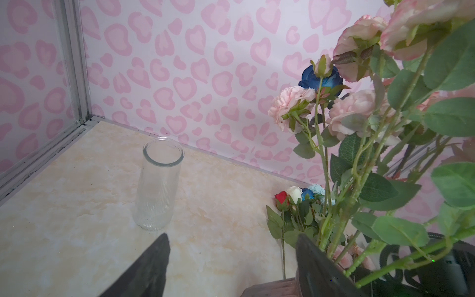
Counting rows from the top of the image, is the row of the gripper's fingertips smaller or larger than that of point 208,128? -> The row number is larger for the gripper's fingertips.
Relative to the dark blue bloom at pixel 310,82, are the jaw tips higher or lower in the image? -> In the image, the jaw tips appear lower than the dark blue bloom at pixel 310,82.
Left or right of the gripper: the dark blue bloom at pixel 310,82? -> I'm going with right.
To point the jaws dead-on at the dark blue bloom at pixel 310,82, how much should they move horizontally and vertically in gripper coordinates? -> It's 0.138 meters to the right and 0.056 meters up in the gripper's frame.
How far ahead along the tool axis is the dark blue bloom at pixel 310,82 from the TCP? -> 0.234 meters or so.
